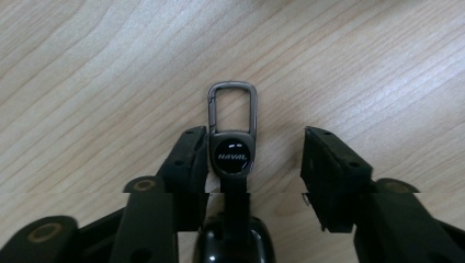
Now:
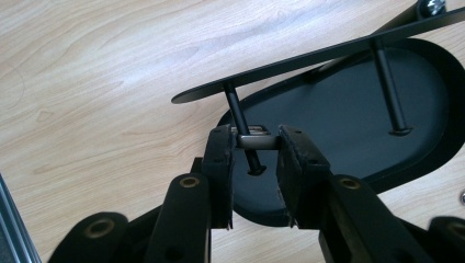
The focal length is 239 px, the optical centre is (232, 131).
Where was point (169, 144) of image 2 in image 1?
out of view
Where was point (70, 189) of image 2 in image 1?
out of view
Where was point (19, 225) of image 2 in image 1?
out of view
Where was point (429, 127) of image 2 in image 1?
out of view
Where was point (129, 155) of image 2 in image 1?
out of view
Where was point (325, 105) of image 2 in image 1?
out of view
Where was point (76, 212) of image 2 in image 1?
out of view
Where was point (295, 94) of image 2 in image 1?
out of view
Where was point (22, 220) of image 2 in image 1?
out of view
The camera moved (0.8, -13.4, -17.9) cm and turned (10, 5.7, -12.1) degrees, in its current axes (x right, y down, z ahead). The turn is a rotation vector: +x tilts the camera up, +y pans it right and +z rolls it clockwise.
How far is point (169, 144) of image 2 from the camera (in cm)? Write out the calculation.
Match in image 1: out of view, so can't triangulate
Depth: about 28.1 cm
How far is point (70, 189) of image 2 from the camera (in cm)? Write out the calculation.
Match in image 1: out of view, so can't triangulate
Depth: about 28.0 cm
